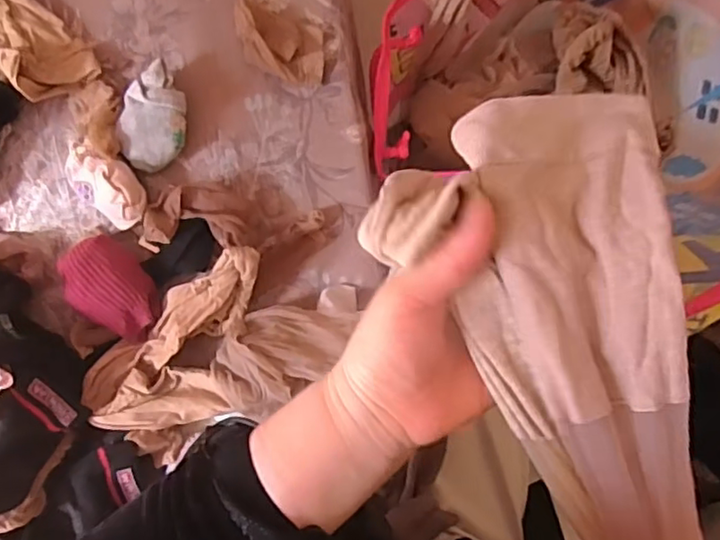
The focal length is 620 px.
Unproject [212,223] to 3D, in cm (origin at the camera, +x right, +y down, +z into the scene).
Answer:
(-12.8, -3.7, 50.5)

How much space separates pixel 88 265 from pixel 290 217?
0.584 ft

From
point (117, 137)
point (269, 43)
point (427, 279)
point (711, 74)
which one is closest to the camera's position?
point (427, 279)

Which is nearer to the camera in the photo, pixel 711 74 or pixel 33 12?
pixel 33 12

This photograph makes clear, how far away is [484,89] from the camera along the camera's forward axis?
75.0 cm

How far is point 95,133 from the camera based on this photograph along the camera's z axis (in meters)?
0.486

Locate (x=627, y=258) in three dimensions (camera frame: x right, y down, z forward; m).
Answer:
(0.102, -0.002, 0.268)

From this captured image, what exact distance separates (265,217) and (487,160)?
0.309m

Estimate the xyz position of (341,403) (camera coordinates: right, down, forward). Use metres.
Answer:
(-0.011, 0.063, 0.283)

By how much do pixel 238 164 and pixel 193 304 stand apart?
138 mm

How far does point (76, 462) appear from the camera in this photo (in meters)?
0.441

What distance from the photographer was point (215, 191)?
511mm

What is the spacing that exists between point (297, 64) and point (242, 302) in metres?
0.217

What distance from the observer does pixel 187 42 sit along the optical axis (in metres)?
0.545

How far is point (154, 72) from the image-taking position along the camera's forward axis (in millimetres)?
503

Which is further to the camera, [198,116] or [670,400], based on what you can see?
[198,116]

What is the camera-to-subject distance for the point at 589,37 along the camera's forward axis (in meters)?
0.729

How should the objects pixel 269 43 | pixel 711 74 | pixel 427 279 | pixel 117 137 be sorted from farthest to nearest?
pixel 711 74 → pixel 269 43 → pixel 117 137 → pixel 427 279

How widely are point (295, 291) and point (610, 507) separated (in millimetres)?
321

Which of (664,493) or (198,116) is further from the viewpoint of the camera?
(198,116)

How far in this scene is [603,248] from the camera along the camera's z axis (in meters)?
0.271

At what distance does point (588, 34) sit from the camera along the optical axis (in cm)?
73.1
